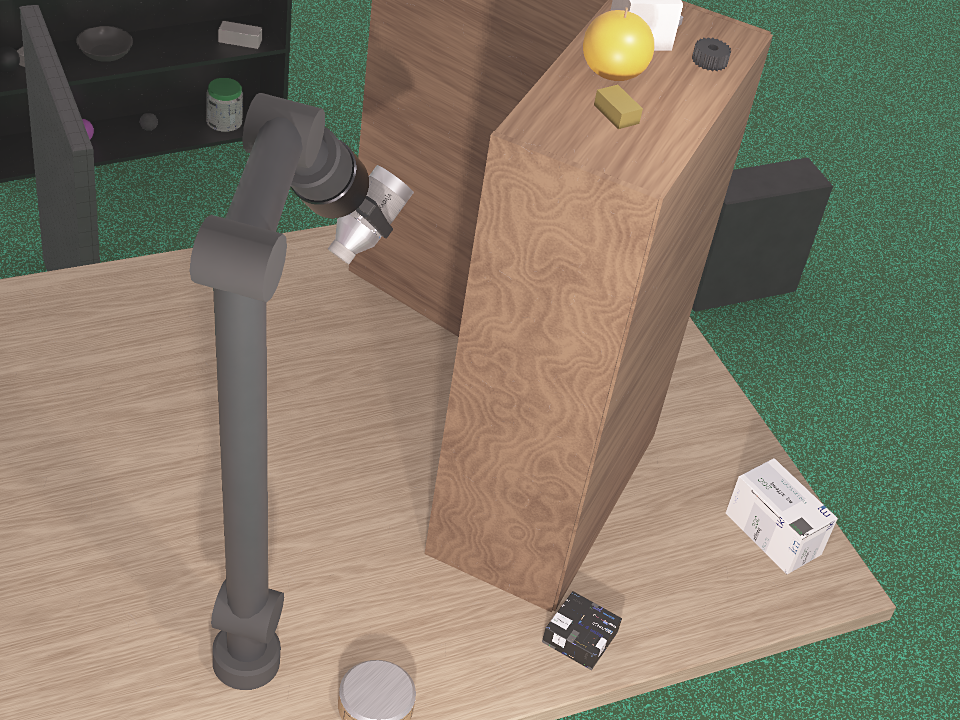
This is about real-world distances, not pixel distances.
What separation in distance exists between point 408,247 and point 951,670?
4.709ft

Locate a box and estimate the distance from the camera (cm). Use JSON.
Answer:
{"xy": [781, 515], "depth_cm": 192.2}

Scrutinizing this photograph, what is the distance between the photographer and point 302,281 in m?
2.23

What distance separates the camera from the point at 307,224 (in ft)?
11.78

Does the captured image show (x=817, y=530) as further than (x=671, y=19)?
Yes

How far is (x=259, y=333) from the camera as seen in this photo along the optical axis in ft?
4.34

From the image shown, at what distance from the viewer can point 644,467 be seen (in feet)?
6.74

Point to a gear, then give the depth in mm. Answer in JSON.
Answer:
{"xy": [711, 54], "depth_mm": 1586}

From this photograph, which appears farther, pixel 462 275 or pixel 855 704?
pixel 855 704

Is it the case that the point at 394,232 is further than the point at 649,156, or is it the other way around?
the point at 394,232

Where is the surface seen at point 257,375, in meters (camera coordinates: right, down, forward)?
(-0.196, 0.014, 1.362)

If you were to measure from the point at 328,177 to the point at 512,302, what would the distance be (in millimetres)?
226

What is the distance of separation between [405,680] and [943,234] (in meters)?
2.57

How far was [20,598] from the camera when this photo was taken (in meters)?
1.78

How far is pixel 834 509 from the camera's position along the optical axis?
315.2 cm

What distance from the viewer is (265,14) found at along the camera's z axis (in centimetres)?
373.3

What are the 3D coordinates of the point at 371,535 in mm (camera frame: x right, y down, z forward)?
(-134, 217, 1913)

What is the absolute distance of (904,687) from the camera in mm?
2854

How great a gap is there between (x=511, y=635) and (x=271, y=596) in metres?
0.32
